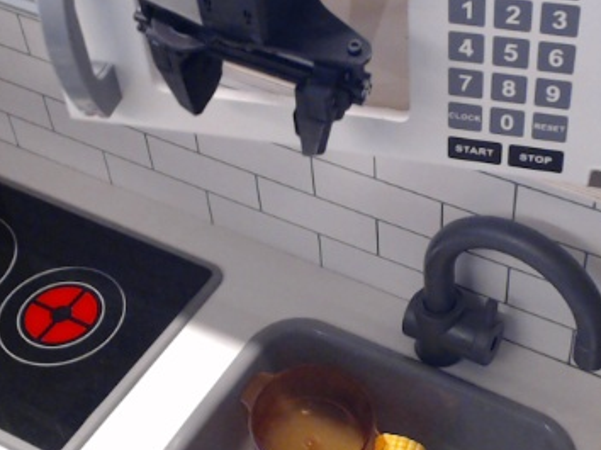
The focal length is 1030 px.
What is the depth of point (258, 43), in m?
0.391
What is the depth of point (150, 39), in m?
0.414
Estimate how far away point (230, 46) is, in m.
0.396
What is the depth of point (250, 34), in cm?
38.8
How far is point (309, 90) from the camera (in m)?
0.403
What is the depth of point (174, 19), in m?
0.412
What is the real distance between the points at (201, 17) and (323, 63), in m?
0.052
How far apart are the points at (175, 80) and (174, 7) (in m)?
0.041
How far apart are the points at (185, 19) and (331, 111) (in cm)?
6.6
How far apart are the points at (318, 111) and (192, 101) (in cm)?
6.9
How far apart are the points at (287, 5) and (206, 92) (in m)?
0.078
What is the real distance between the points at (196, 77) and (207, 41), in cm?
2.9
